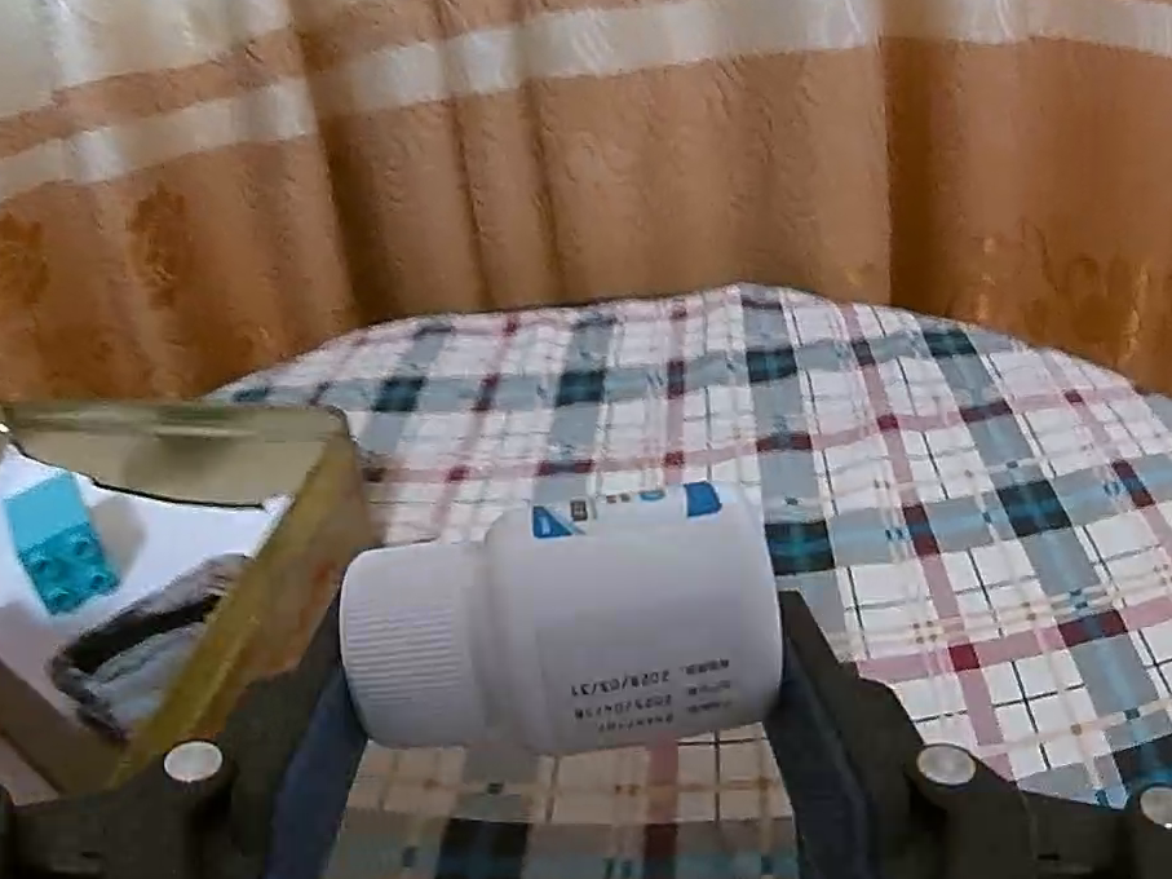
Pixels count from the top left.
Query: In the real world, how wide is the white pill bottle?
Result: Around 3.2 centimeters.
